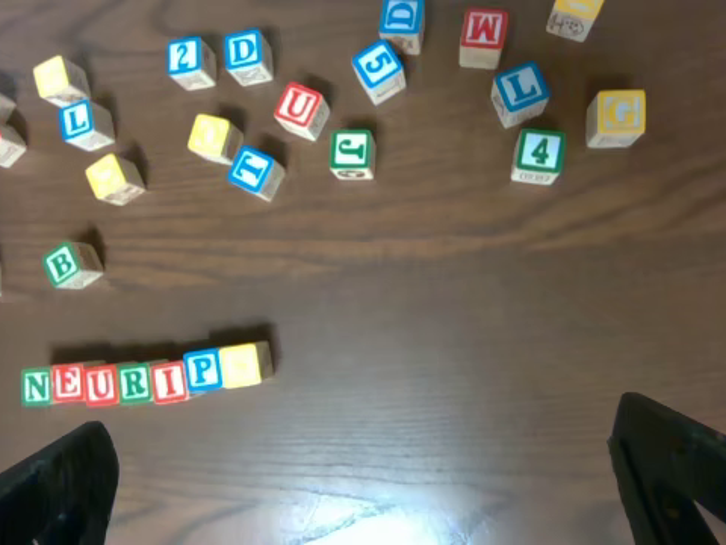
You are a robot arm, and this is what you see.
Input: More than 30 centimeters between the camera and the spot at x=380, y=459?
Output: yes
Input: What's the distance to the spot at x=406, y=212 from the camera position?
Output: approx. 38.8 centimeters
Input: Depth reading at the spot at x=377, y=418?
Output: approx. 38.0 centimeters
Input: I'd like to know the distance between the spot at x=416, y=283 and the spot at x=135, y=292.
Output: approx. 24.4 centimeters
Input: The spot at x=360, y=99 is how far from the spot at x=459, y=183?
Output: approx. 10.8 centimeters
